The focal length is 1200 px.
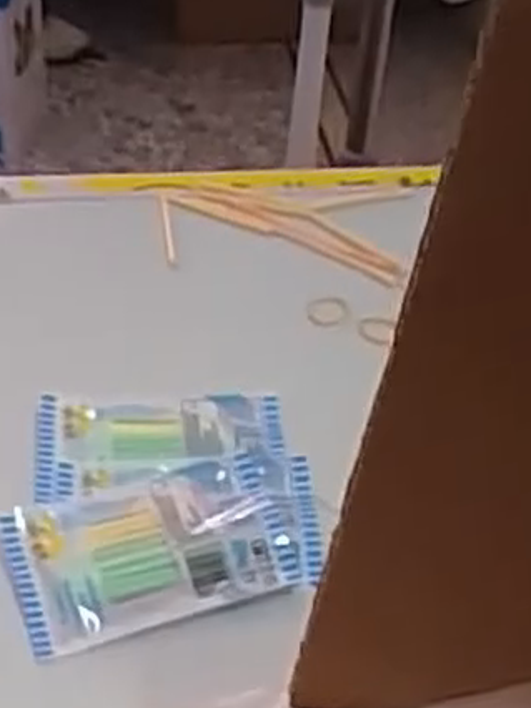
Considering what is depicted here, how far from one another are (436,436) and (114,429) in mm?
227

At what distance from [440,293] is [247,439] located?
0.24 m

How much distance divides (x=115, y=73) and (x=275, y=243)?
164.8 cm

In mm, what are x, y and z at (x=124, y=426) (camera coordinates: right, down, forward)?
(-61, 31, 516)

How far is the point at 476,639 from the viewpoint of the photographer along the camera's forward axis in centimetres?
34.9

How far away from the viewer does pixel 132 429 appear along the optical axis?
0.51 metres

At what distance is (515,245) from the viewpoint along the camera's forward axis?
0.907ft

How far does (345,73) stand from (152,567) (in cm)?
127.3

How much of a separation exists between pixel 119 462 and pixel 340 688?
16.9 cm

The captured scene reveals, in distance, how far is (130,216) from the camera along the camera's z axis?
0.66m

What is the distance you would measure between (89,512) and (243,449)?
0.07m

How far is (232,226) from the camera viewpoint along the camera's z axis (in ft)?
2.13

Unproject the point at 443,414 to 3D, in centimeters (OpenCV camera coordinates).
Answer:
(4.5, 1.6, 31.1)

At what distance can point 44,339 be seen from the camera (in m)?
0.63

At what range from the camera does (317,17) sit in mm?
1574

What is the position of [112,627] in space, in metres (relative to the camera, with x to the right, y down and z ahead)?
(-0.057, 0.102, 0.439)

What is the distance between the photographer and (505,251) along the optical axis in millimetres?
277

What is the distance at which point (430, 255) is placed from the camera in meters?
0.27
